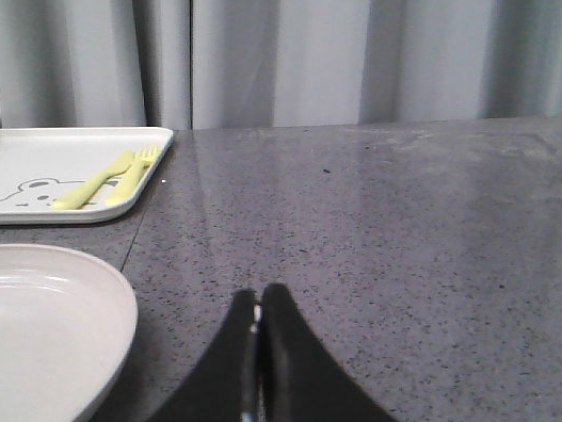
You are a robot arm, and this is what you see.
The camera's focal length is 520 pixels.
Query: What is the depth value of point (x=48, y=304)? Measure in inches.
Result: 12.1
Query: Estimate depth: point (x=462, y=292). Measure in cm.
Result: 33.3
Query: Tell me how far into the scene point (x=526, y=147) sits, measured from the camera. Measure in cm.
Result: 62.2
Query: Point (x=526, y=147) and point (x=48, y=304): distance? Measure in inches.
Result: 21.2
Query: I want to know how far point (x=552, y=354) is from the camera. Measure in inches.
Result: 11.0
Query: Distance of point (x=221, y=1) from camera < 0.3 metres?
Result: no
